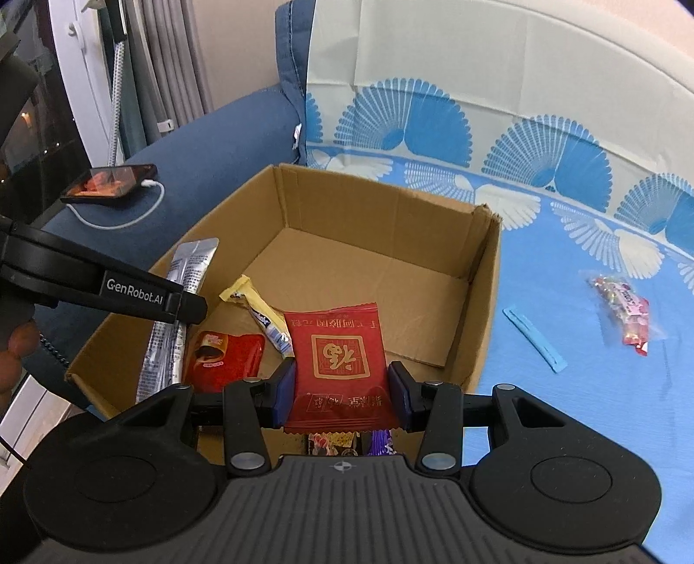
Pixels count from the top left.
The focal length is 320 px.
From the camera, how far is the point at <138, 345>? -> roughly 25.5 cm
distance from camera to the point at <409, 176>? -> roughly 57.2 cm
Which is nearer to us in this shot, the point at <270, 181> or the point at <322, 76>? -> the point at <270, 181>
hey which is further back, the point at <271, 352> or the point at <203, 243> -> the point at <271, 352>
How far is it from the point at <294, 241> over to the point at <409, 176>? -> roughly 28.2 cm
How far is it from the point at <270, 181> over to the point at <138, 345>? -> roughly 24.7 cm
In the actual world, the point at <322, 76> is how far from the point at <271, 352>? -> roughly 50.8 cm
Let me know the depth of the point at <294, 241>. -> roughly 42.3 cm
